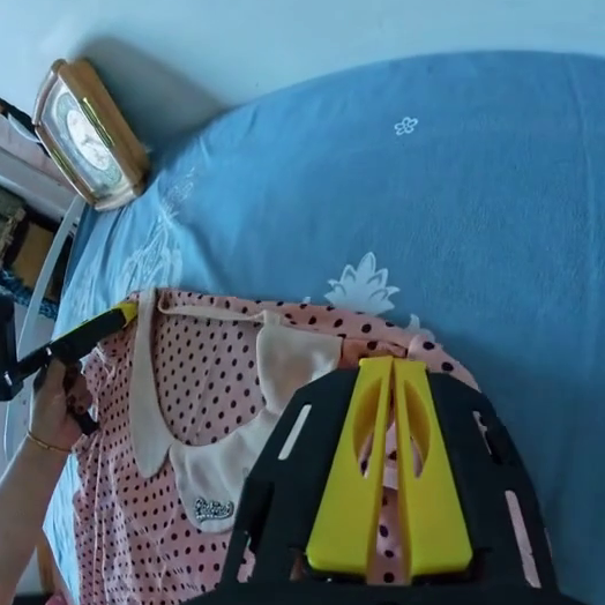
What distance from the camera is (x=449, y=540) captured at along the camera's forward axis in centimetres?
4.8

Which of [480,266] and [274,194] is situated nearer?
[480,266]

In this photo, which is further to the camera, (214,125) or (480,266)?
(214,125)

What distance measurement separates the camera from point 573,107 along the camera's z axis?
0.165 metres

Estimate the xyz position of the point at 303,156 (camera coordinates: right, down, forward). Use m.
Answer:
(-0.005, -0.147, 0.320)

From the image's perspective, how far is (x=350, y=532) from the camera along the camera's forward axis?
0.181 ft

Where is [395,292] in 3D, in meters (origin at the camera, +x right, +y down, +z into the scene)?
(0.058, -0.007, 0.199)

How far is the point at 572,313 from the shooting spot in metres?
0.128

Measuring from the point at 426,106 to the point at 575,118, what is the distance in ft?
0.404

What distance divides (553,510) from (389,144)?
282 millimetres

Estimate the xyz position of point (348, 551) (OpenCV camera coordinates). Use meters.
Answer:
(0.006, 0.049, 0.051)

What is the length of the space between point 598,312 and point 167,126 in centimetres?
74.5

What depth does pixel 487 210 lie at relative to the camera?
179 millimetres

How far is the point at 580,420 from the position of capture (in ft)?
0.354

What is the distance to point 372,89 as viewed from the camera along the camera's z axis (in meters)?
0.302

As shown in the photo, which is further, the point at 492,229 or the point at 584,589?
the point at 492,229

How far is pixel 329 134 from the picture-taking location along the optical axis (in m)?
0.309

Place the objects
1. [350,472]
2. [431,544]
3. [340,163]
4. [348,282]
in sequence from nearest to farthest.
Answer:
[431,544] → [350,472] → [348,282] → [340,163]

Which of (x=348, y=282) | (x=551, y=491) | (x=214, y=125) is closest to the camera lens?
(x=551, y=491)

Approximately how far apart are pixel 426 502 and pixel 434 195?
201 mm

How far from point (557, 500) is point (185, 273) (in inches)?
15.70

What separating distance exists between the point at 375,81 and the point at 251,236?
0.208m

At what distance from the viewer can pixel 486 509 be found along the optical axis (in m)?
0.052
